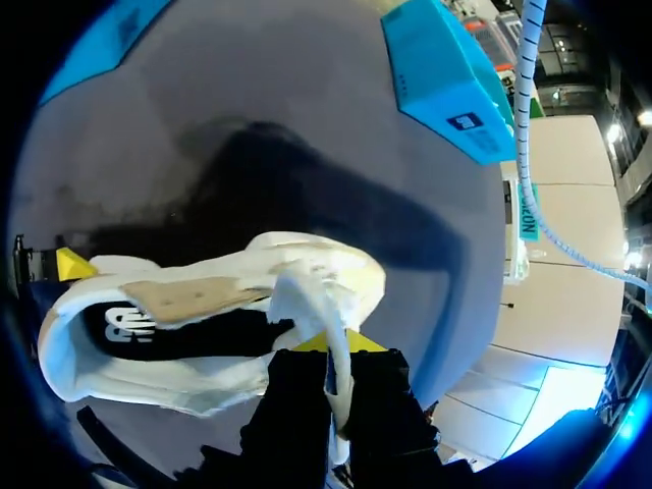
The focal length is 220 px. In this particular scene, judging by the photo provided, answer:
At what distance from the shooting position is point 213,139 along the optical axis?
0.151 metres

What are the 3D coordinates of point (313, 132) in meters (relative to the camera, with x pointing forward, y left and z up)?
(0.205, 0.029, 0.127)

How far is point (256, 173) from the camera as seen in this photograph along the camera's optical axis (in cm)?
17.8

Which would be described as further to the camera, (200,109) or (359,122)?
(359,122)

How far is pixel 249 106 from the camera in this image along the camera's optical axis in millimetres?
164

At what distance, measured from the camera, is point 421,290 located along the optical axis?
0.326 metres

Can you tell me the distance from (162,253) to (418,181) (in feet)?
1.110

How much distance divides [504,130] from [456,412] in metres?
2.734

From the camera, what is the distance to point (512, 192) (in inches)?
44.58

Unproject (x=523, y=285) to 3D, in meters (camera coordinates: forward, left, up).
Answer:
(1.359, -1.608, -0.310)

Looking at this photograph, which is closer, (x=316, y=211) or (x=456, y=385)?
(x=316, y=211)

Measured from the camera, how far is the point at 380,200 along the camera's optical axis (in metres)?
0.264

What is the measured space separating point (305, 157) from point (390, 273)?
0.181 metres

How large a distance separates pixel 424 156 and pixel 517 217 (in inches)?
54.01

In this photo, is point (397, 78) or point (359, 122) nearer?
point (359, 122)

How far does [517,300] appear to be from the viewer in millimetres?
1384

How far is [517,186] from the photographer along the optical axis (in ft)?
3.611

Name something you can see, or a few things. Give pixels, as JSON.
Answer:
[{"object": "tongue", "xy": [307, 295]}, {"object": "insole", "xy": [151, 329]}]
